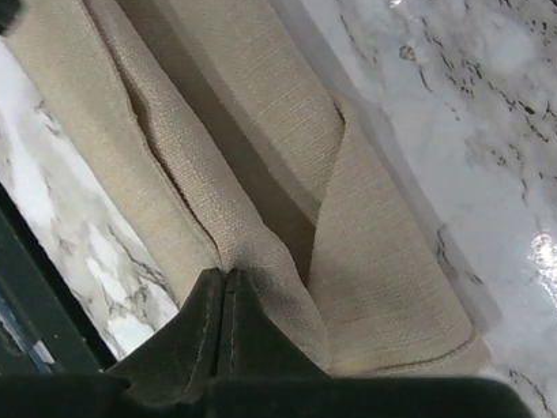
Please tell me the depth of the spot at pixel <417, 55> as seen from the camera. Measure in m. 0.139 metres.
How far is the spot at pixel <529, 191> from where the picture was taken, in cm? 13.9 centimetres from the camera.
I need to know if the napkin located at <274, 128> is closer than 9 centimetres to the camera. No.
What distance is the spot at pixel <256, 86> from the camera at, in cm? Somewhere near 15.6 centimetres.
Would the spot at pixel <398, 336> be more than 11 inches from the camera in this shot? No.
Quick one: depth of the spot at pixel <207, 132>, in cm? The spot at pixel <207, 132> sits about 16.9 centimetres away.
